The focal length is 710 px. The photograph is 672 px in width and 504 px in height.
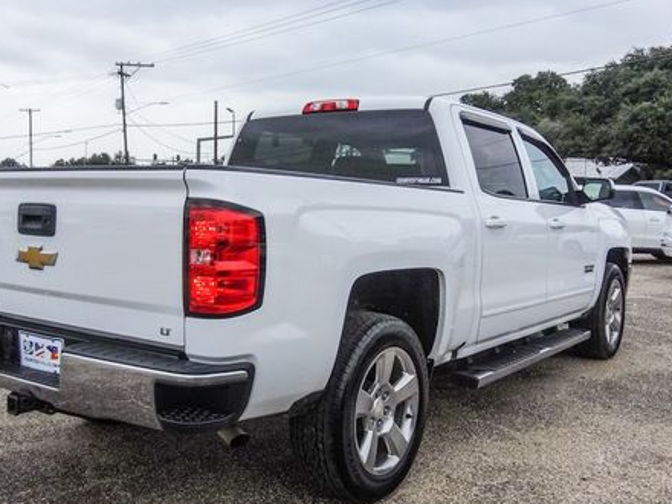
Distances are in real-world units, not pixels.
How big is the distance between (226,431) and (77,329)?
0.73m

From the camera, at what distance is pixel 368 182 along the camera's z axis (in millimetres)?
3055

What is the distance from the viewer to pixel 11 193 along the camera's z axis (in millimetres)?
2997

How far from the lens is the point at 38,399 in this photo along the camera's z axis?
2.80m

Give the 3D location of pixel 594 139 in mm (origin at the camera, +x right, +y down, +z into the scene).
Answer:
(13466, -5863, 38207)

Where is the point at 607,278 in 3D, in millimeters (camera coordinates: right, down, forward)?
(2203, 219, 5971)

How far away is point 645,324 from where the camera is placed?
7849 mm

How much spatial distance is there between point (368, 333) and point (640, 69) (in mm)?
40051

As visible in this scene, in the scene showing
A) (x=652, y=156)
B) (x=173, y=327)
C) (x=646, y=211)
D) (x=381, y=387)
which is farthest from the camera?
(x=652, y=156)

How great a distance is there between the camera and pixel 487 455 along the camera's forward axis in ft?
12.4

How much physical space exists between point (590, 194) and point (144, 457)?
4056 millimetres

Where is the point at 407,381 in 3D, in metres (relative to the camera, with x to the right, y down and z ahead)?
(0.33, 0.60, 3.33)

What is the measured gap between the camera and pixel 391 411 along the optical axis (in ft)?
10.7

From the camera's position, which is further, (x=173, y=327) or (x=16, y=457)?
(x=16, y=457)

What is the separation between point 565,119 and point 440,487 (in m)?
43.3

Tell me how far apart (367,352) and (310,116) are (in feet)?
5.95

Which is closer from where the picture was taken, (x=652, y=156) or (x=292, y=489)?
(x=292, y=489)

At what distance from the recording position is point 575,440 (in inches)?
160

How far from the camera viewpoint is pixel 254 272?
2.48m

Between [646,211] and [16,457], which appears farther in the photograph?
[646,211]

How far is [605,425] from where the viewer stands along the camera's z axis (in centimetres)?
436

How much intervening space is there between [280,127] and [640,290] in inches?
313

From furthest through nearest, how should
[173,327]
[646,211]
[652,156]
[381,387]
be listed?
[652,156] → [646,211] → [381,387] → [173,327]
